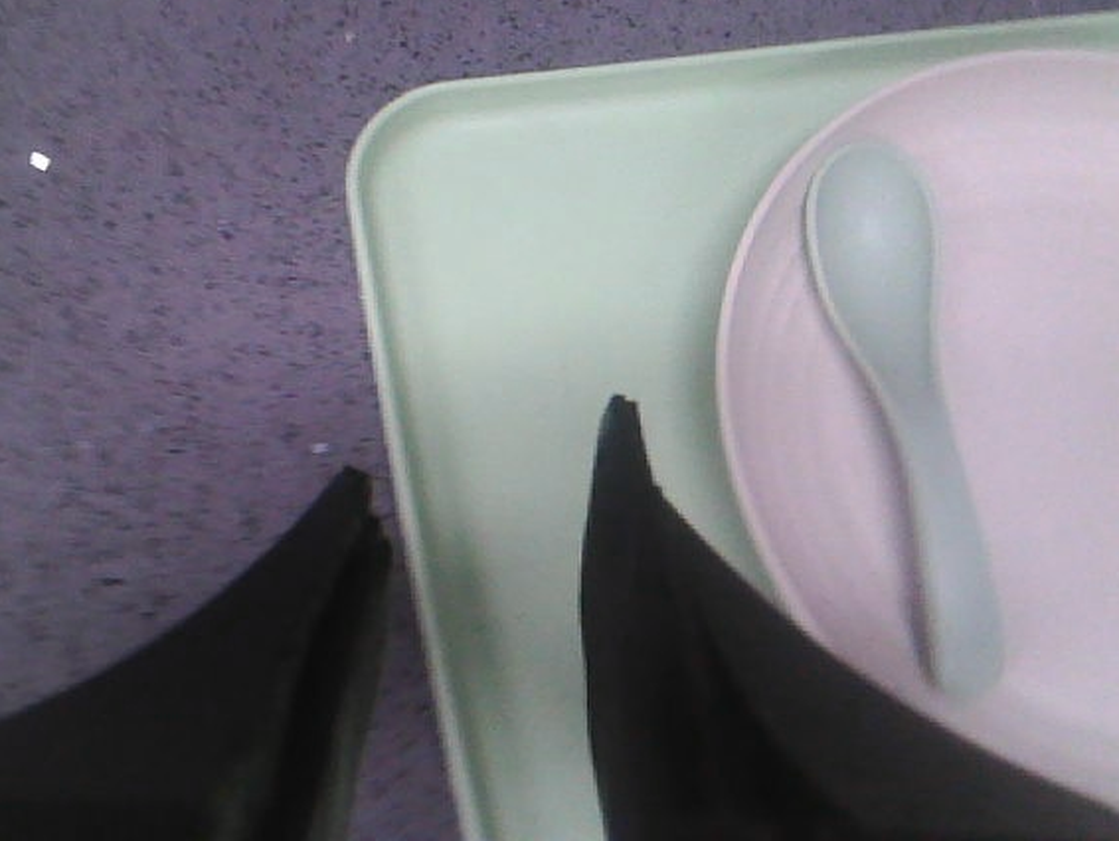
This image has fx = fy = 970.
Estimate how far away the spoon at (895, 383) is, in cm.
24.6
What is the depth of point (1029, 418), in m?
0.26
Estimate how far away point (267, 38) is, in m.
0.30
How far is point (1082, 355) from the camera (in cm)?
27.0
